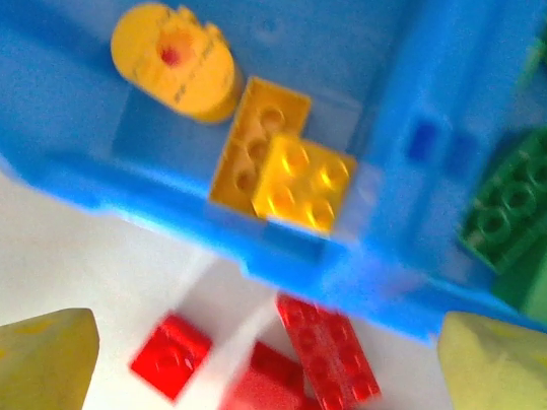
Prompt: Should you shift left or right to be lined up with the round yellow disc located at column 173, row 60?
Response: Measured against the claw, the round yellow disc located at column 173, row 60 lies left.

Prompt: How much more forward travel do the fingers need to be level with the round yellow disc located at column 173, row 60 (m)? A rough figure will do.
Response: Projected onto the approach axis, the distance from the fingertips to the round yellow disc located at column 173, row 60 comes to 0.12 metres.

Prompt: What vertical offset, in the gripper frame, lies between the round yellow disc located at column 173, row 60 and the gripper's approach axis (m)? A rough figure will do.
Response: Aligning the fingers with the round yellow disc located at column 173, row 60, as seen in the wrist camera, takes a vertical move of 0.04 metres up.

